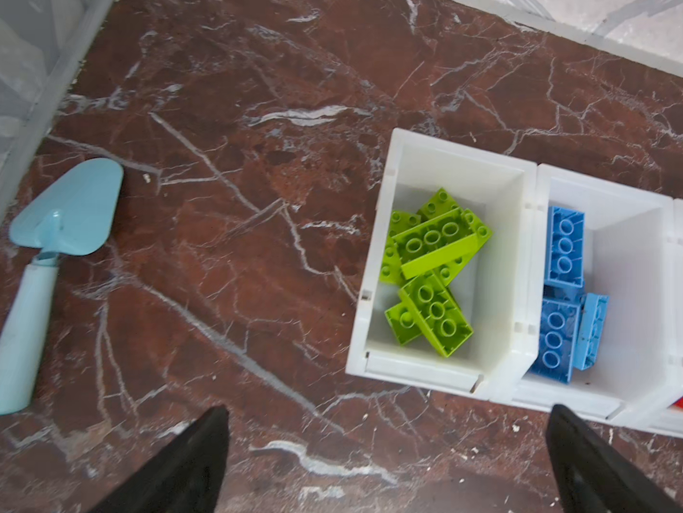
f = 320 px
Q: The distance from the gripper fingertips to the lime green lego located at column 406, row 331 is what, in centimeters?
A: ~20 cm
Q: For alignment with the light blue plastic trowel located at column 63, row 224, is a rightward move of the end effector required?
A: no
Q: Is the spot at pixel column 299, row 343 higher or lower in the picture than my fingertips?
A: higher
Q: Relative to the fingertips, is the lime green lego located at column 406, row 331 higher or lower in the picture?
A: higher
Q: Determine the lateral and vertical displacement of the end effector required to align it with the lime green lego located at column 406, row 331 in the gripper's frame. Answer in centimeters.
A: right: 2 cm; down: 11 cm
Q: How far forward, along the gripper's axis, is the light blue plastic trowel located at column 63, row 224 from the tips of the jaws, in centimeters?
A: ~18 cm
